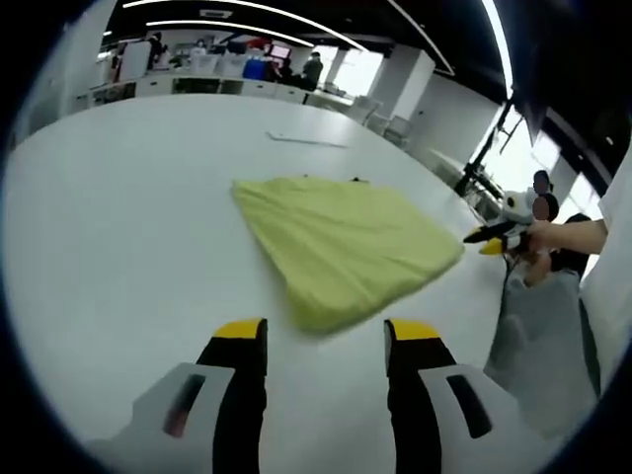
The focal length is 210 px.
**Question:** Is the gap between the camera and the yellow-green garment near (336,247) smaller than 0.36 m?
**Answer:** Yes.

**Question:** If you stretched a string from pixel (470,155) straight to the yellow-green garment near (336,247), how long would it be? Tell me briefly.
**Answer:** My estimate is 5.02 m.

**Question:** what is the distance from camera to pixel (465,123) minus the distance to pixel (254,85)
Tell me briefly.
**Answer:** Something like 1.75 m.

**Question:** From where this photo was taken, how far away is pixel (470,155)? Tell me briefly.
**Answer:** 3.62 m or so.

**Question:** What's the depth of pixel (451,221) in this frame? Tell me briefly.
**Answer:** 0.47 m or so.

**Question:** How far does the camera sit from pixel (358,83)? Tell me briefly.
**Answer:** The depth is 5.36 m.

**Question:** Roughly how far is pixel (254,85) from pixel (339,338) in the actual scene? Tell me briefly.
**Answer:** Roughly 2.43 m in a straight line.

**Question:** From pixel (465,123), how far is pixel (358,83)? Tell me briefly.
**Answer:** It comes to 3.61 m.

